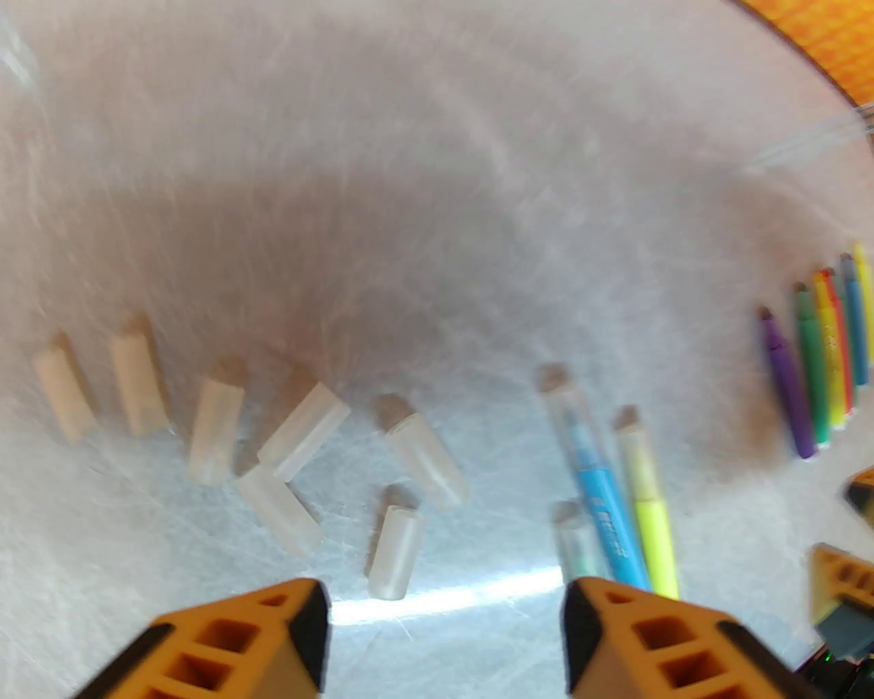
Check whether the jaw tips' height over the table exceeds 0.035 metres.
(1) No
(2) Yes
(2)

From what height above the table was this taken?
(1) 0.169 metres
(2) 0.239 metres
(1)

